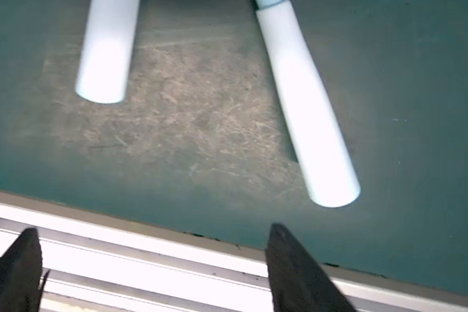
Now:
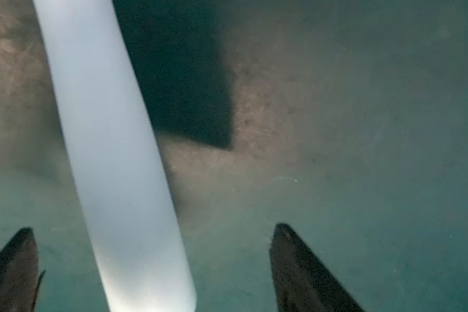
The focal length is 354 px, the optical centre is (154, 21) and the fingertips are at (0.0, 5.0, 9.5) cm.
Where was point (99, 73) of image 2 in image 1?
[297, 61]
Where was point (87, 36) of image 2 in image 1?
[289, 44]
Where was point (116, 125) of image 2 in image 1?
[308, 92]
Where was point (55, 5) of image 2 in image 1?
[274, 31]
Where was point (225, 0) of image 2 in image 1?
[352, 19]
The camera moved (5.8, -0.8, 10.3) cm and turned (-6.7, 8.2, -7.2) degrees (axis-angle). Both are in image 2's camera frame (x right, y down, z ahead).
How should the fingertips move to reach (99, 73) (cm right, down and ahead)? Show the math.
Same point in image 1: (297, 61)
Lens distortion: small
With the camera's turn undone = (297, 61) rotated by (6.7, -8.2, 7.2) degrees = (237, 32)
Shift in x = 237 - 99 = 138 px
Pixels from centre = 237 - 154 = 83 px
Depth = (focal length × move right - pixels from centre × move ahead) / shift = (354 × 5.8 - 83 × 10.3) / 138 = (2053.2 - 854.9) / 138 = 1198.3 / 138 = 8.7 cm
Right of the camera = (x - centre x) × depth / focal length = (99 - 154) × 8.7 / 354 = -1.4 cm
Down from the camera = (y - centre y) × depth / focal length = (73 - 21) × 8.7 / 354 = 1.3 cm
Offset = (right, down, depth) - fingertips = (-1.4, 1.3, 8.7) - (0.0, 5.0, 9.5) = (-1.4, -3.7, -0.8) cm
Between the fingers? no
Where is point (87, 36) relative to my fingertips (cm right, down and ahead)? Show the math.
Same point in image 1: (289, 44)
Lens distortion: small
With the camera's turn undone = (289, 44) rotated by (6.7, -8.2, 7.2) degrees = (232, 15)
Shift in x = 232 - 87 = 145 px
Pixels from centre = 232 - 154 = 78 px
Depth = (focal length × move right - pixels from centre × move ahead) / shift = (354 × 5.8 - 78 × 10.3) / 145 = (2053.2 - 803.4) / 145 = 1249.8 / 145 = 8.6 cm
Right of the camera = (x - centre x) × depth / focal length = (87 - 154) × 8.6 / 354 = -1.6 cm
Down from the camera = (y - centre y) × depth / focal length = (36 - 21) × 8.6 / 354 = 0.4 cm
Offset = (right, down, depth) - fingertips = (-1.6, 0.4, 8.6) - (0.0, 5.0, 9.5) = (-1.6, -4.6, -0.9) cm
Between the fingers? no
